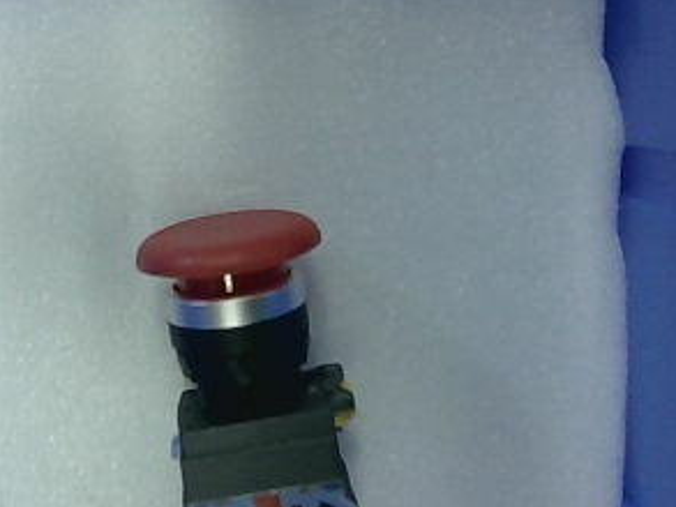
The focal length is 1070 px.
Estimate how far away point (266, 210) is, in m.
0.234
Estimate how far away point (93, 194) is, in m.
0.240
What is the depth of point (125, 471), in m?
0.249
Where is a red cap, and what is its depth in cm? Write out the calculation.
Location: (222, 254)
Edge pixels: (137, 266), (320, 243)
Span in pixels = sqrt((320 - 137)**2 + (266 - 243)**2) = 184 px
Actual span ~ 3.7 cm
Depth = focal length * actual span / span in pixels = 1070 * 3.7 / 184 = 21.5 cm
